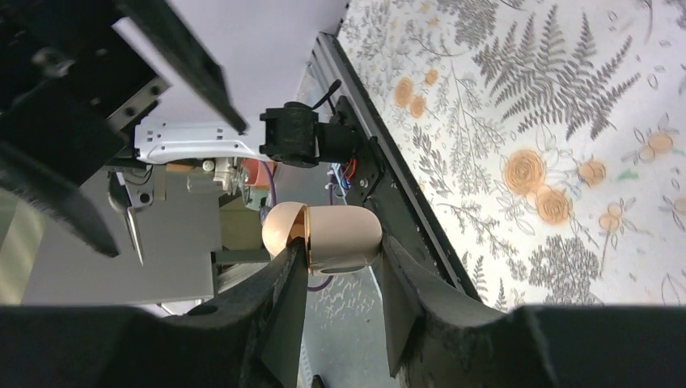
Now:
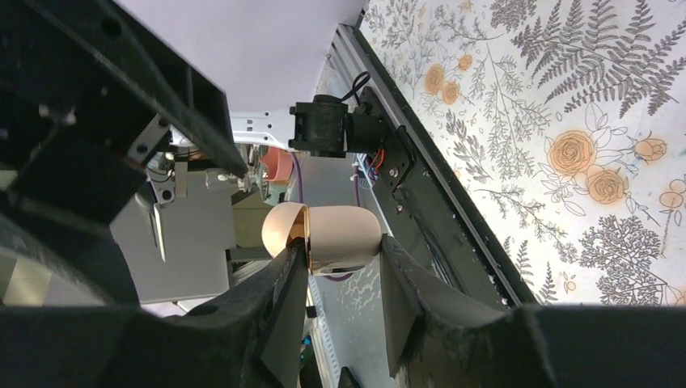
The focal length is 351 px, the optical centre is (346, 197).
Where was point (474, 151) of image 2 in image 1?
[437, 165]
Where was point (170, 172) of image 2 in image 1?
[148, 174]
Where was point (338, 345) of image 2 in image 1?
[311, 353]
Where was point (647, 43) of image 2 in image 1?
[590, 69]
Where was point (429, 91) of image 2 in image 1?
[399, 104]
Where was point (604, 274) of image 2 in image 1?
[550, 292]
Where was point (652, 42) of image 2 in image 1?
[594, 68]
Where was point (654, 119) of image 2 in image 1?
[595, 143]
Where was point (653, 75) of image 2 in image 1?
[595, 100]
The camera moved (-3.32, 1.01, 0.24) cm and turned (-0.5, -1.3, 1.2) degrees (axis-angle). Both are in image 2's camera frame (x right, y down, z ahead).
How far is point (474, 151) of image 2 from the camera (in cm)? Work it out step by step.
Match in image 1: (437, 165)
Lens distortion: small
Without the rotation = (437, 165) rotated by (0.5, 1.3, -1.2) degrees = (445, 160)
Parallax in x = 445 − 474 = -29 px
Pixels from centre = 445 − 346 = 99 px
Depth = (focal length × move right − pixels from centre × move ahead) / parallax = (351 × (-3.32) − 99 × 0.24) / (-29) = (-1165.32 − 23.76) / (-29) = -1189.08 / (-29) = 41.0 cm
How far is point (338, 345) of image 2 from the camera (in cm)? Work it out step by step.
Match in image 1: (311, 353)
Lens distortion: small
Without the rotation = (311, 353) rotated by (0.5, 1.3, -1.2) degrees = (322, 350)
Parallax in x = 322 − 338 = -16 px
Pixels from centre = 322 − 346 = -24 px
Depth = (focal length × move right − pixels from centre × move ahead) / parallax = (351 × (-3.32) − (-24) × 0.24) / (-16) = (-1165.32 − (-5.76)) / (-16) = -1159.56 / (-16) = 72.5 cm
